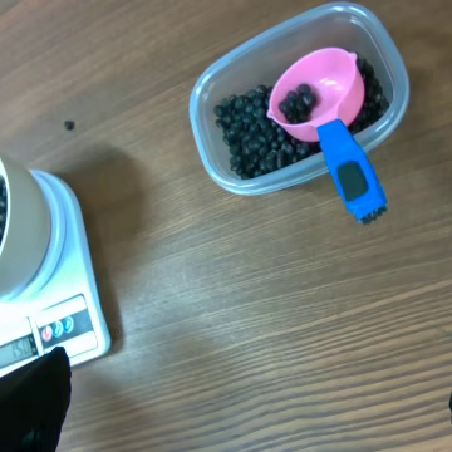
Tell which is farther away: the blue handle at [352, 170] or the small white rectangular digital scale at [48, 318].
I'd go with the small white rectangular digital scale.
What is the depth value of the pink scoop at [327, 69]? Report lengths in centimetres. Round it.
Somewhere near 33 cm.
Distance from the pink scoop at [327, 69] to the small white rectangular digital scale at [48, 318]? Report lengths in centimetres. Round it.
Straight line: 36 cm.
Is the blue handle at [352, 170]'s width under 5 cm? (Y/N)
Y
